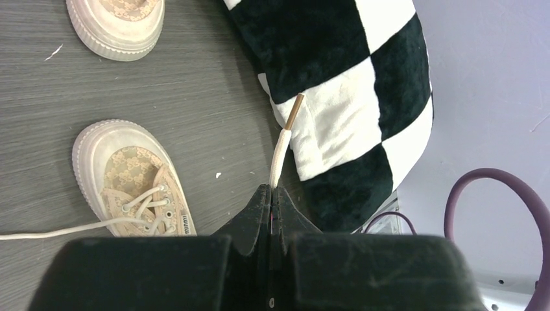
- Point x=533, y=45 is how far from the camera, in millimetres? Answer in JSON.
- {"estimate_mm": 533}
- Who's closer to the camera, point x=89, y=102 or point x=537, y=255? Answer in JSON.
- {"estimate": "point x=89, y=102"}
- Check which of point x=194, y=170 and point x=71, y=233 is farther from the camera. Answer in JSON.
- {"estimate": "point x=194, y=170"}
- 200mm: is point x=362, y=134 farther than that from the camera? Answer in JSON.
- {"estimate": true}
